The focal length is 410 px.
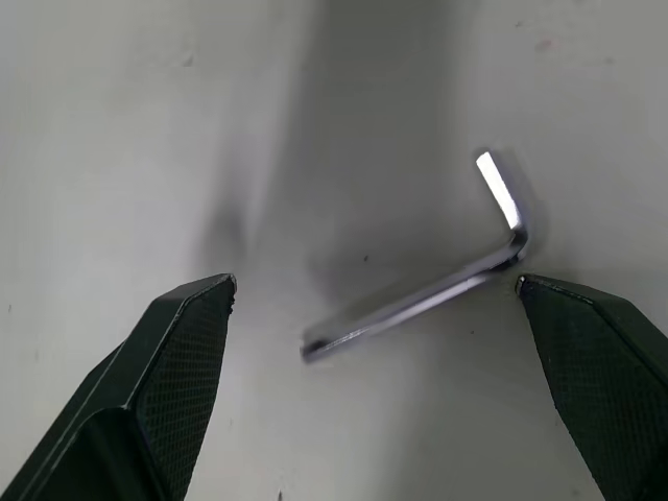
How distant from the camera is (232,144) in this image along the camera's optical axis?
12.2 cm

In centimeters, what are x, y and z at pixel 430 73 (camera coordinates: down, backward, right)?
(-4.5, -10.7, 2.7)

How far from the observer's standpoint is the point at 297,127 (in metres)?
0.12

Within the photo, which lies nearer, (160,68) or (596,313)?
(596,313)

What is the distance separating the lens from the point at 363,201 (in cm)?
11.1

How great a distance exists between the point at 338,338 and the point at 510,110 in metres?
0.07

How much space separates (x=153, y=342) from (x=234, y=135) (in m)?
0.07

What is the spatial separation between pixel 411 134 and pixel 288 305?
0.06m

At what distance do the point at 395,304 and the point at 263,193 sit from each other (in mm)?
48

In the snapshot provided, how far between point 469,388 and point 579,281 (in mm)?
36

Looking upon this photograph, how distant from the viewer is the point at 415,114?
107 mm

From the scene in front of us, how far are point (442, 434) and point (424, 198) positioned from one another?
58 millimetres

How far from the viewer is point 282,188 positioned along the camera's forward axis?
11.8 cm

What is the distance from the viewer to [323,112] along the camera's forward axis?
115 mm

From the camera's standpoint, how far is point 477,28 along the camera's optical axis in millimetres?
104

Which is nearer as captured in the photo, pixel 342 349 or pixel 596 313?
pixel 596 313

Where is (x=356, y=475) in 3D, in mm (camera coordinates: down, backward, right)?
(58, -104, 7)

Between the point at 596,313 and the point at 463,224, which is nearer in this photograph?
the point at 596,313

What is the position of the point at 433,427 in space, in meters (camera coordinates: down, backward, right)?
(0.044, -0.101, 0.026)

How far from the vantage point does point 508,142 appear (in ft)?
0.33

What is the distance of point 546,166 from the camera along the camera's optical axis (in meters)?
0.10
